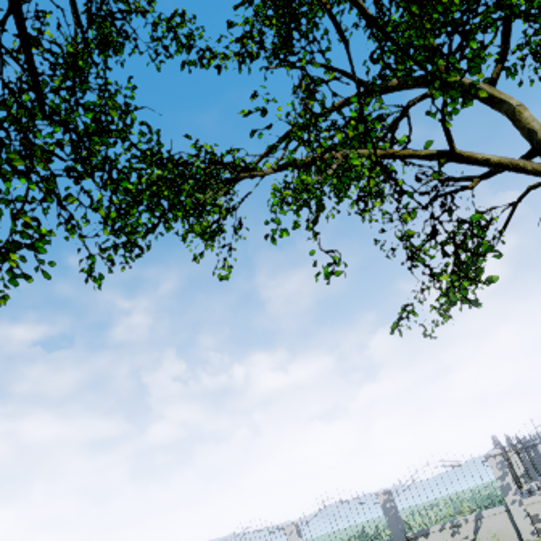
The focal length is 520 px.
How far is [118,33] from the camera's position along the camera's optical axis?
20.5 meters

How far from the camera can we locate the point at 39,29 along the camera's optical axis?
15.0m

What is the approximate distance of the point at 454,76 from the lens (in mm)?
12411

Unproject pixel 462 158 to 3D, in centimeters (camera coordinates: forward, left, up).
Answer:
(2300, -804, 435)

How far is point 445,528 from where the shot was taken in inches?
513

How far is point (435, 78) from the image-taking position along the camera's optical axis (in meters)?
12.7

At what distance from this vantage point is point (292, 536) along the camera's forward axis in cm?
1492

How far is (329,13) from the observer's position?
10.2m

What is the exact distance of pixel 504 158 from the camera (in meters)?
22.7

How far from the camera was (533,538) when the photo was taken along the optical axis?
11.9 m
